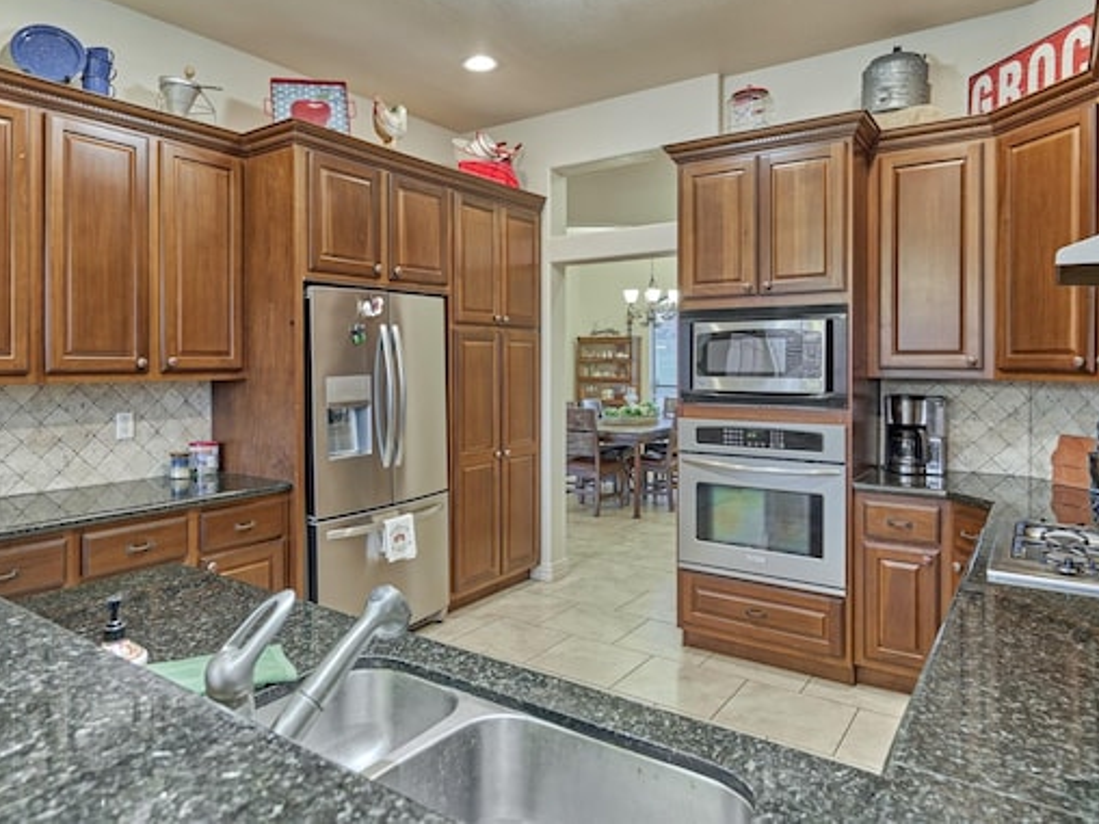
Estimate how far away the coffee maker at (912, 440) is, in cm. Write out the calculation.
Edges: (916, 394), (916, 476)
Real size: about 38.3 cm
Size in pixels = 476 - 394 = 82 px
Focal length: about 730 px
Depth = focal length * real size / size in pixels = 730 * 38.3 / 82 = 341.0 cm
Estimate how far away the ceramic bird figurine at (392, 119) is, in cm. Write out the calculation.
Edges: (384, 101), (384, 144)
Real size: about 22.2 cm
Size in pixels = 144 - 101 = 43 px
Depth = focal length * real size / size in pixels = 730 * 22.2 / 43 = 376.9 cm
